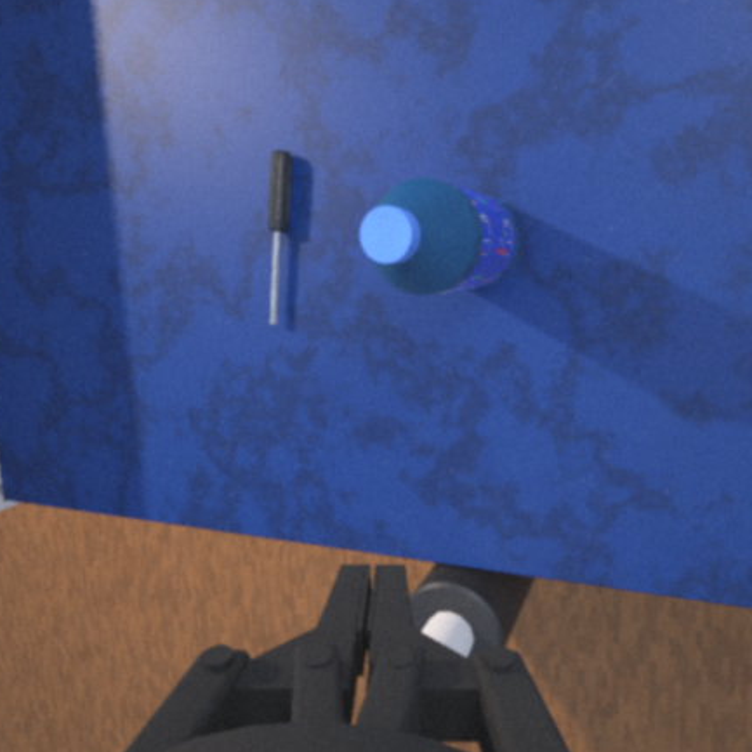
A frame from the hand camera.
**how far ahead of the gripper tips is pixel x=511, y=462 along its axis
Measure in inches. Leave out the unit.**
14.4

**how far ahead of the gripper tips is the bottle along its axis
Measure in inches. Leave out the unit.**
10.2

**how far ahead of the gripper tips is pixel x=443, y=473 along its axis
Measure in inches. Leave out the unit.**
15.1

